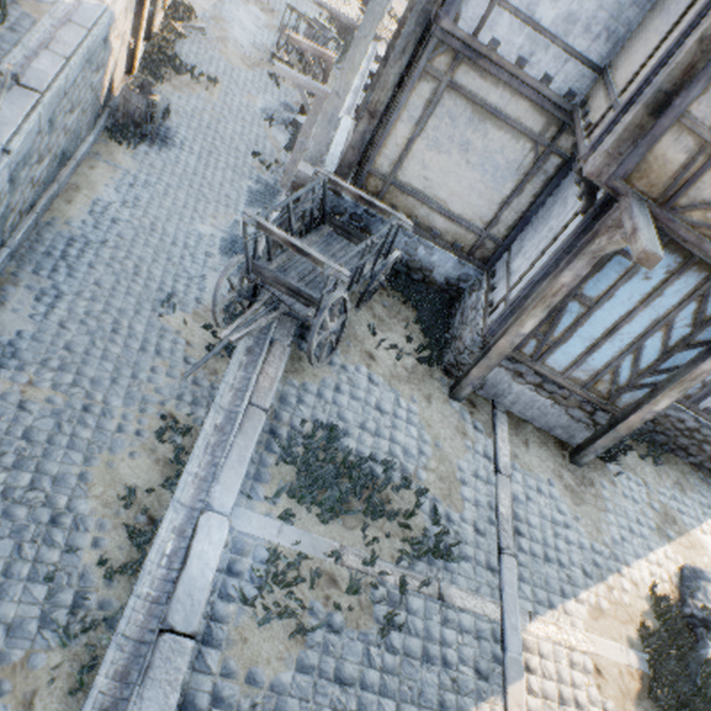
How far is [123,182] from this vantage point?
14.4 meters

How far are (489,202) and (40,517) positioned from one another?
8404mm

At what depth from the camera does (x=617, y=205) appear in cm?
733

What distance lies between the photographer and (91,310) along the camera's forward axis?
10203 millimetres

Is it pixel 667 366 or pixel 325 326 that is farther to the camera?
pixel 667 366

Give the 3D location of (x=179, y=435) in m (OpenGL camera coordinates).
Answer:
(-2.69, -1.27, -8.77)

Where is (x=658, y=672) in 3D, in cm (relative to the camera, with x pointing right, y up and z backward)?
(434, -455, -759)

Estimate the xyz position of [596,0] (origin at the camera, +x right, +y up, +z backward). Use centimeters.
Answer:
(330, 479, -820)

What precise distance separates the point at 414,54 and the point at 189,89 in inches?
472

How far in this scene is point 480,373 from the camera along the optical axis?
9.23 metres

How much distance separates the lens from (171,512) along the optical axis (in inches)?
242

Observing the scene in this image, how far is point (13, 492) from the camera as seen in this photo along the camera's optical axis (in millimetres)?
6945

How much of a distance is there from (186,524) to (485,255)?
741 cm

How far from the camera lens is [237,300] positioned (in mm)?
9000

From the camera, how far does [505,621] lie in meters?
7.10

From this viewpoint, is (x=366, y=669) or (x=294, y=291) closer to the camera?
(x=366, y=669)

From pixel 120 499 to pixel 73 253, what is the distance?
5803 millimetres

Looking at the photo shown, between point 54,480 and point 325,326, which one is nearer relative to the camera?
point 54,480

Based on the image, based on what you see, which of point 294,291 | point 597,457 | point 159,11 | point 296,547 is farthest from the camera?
point 159,11

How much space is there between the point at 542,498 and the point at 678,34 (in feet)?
21.1

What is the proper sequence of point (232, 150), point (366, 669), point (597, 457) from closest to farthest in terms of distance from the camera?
point (366, 669), point (597, 457), point (232, 150)

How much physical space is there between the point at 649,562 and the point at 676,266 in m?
4.93

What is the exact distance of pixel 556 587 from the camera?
7.95m
